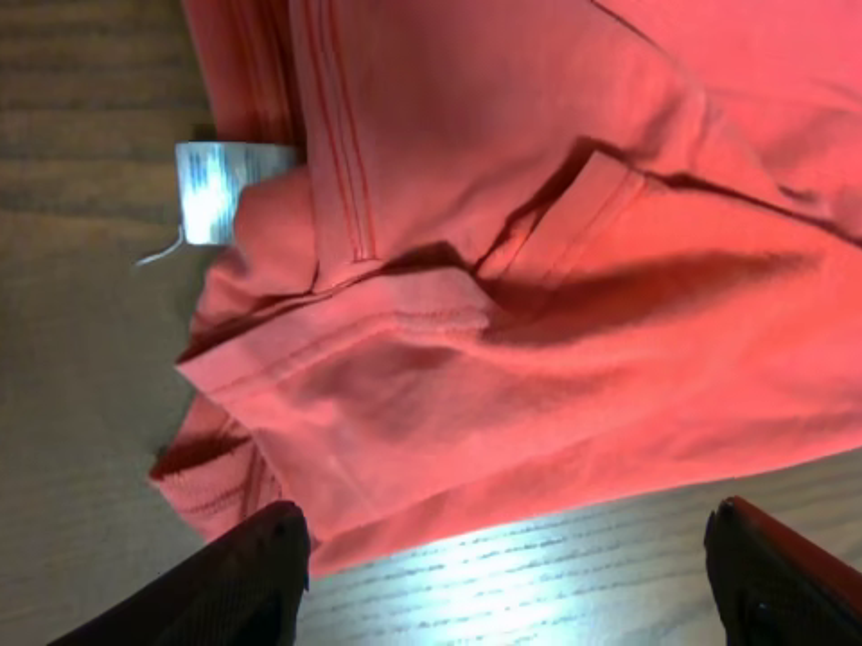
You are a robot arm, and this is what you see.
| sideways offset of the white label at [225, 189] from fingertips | left: 0.087 m |
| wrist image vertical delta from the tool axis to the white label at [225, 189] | up: 0.030 m |
